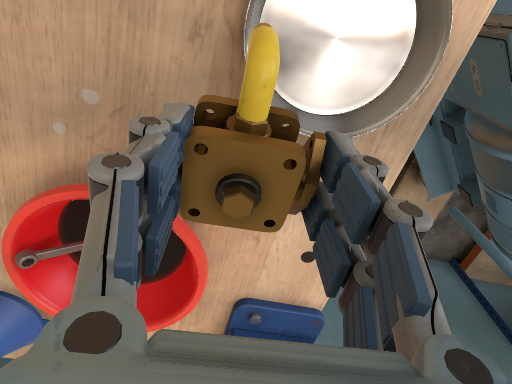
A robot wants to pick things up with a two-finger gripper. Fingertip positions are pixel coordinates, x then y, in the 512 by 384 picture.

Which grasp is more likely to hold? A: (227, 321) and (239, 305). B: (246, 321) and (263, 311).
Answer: B

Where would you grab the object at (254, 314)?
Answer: [[240, 317], [269, 315]]

